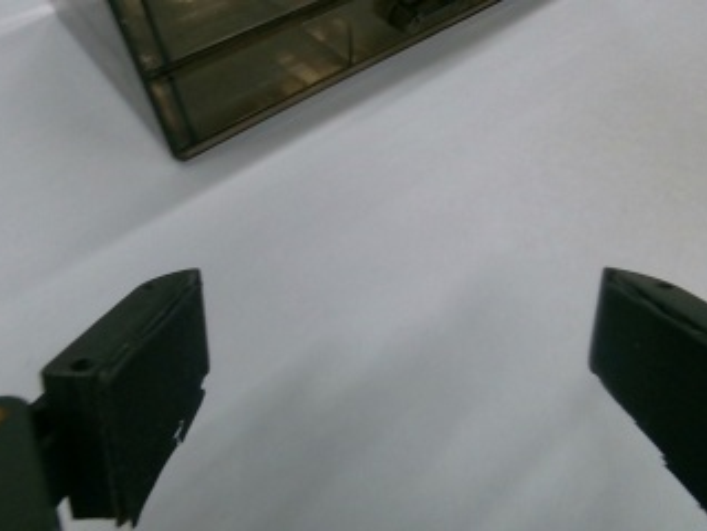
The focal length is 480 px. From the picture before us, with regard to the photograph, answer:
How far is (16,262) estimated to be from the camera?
15.4cm

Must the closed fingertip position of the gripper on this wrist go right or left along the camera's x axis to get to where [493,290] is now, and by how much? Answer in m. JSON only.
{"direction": "right", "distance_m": 0.035}

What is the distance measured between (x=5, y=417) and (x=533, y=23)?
249 mm

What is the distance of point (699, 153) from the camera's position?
179 millimetres

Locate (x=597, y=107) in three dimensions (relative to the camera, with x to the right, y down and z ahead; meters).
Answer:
(0.098, -0.063, 0.193)

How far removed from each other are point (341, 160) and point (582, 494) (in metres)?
0.13

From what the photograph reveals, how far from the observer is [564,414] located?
5.02 inches

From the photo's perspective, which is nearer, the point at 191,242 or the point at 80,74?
the point at 191,242

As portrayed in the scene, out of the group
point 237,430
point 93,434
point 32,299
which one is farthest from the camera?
point 32,299

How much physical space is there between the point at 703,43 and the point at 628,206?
11.4 cm

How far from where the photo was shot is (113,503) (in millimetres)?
64

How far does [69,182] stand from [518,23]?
0.676ft

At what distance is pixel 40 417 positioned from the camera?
62mm

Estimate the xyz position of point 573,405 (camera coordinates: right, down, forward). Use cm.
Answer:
(5.9, 3.8, 12.9)

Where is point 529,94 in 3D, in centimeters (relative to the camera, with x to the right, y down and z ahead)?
(7.2, -7.0, 19.7)

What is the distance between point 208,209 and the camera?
165mm

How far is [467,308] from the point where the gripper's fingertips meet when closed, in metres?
0.04

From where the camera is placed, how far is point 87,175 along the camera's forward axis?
174mm

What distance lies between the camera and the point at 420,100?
0.640 feet

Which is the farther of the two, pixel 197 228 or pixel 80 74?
pixel 80 74

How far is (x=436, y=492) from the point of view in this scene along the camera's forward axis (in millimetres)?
117

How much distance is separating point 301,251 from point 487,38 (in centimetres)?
14.0

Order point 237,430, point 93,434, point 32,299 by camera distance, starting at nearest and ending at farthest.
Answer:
1. point 93,434
2. point 237,430
3. point 32,299

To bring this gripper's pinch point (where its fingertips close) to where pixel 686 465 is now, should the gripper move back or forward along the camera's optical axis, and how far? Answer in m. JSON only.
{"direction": "back", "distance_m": 0.040}

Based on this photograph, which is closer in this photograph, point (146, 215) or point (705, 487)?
point (705, 487)

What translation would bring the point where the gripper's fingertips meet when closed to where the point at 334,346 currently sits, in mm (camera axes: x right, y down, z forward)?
(-14, 16, 24)
